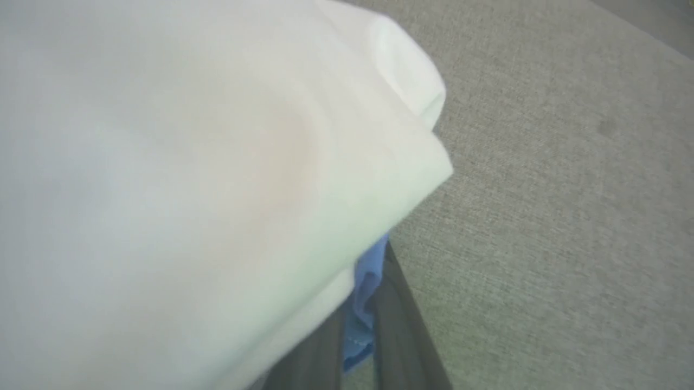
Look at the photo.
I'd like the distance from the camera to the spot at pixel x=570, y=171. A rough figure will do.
113 millimeters
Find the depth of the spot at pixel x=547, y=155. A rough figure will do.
113 millimeters
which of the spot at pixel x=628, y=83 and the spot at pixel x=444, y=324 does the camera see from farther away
the spot at pixel x=628, y=83
